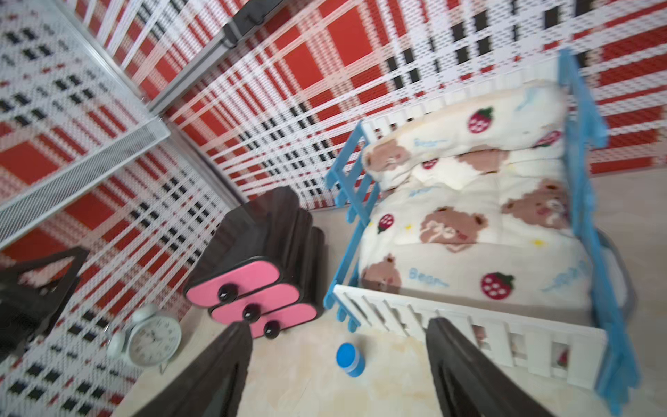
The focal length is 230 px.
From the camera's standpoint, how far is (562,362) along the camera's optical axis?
0.735 feet

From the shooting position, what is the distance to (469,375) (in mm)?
68

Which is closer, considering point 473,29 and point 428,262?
point 428,262

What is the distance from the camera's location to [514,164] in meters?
0.34

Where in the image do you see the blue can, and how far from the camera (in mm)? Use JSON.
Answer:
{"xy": [350, 355], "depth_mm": 335}

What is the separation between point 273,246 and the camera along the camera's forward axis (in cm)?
36.1

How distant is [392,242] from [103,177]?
70.6cm

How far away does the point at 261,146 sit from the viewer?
2.301ft

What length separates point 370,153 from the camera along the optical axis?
0.42 meters

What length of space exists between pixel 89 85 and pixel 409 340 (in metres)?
0.93

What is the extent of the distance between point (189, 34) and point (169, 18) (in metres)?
0.05

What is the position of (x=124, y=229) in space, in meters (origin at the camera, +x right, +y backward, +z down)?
(-0.584, -0.645, 0.064)

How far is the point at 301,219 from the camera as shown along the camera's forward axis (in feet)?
1.63

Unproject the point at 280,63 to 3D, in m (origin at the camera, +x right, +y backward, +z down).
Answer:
(-0.118, -0.499, -0.283)

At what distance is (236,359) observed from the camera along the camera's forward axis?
0.279ft

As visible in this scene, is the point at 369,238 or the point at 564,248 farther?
the point at 369,238

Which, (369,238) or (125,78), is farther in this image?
(125,78)

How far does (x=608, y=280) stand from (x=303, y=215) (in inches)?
17.47
